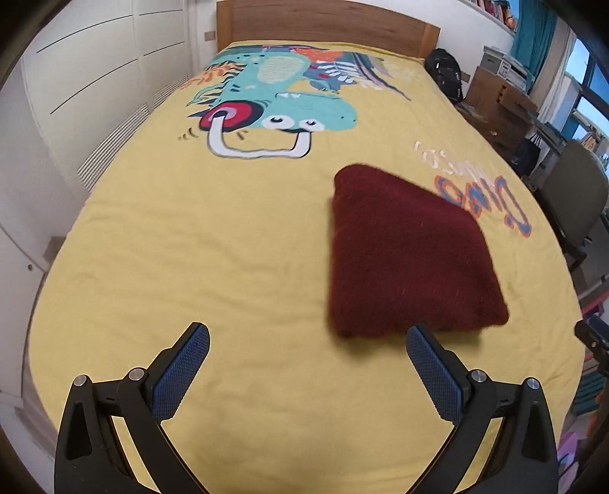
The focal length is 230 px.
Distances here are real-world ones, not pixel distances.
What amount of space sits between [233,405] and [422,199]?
0.370 meters

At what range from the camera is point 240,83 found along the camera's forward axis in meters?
0.711

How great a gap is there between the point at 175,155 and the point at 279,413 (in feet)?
1.788

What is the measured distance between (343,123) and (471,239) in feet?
1.512

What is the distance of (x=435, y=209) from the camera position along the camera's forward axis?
29.6 cm

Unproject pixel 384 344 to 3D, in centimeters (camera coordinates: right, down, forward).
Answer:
(10.1, 11.3, 27.6)

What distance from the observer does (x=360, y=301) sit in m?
0.239

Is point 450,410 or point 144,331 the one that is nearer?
point 450,410

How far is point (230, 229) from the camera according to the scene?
347 millimetres

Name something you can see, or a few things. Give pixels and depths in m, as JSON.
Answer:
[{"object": "dark red fuzzy garment", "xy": [404, 258], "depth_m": 0.256}, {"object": "yellow bedspread", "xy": [213, 243], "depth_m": 0.331}]

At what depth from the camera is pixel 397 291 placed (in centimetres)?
23.8

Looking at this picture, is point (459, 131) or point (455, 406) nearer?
point (455, 406)

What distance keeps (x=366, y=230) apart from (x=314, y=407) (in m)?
0.220

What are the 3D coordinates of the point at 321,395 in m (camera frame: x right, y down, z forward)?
(0.018, 0.164, 0.241)

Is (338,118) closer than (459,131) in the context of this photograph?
Yes

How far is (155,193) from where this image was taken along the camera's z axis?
384mm

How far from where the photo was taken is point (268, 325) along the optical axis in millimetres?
279

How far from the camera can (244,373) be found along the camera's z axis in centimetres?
24.6
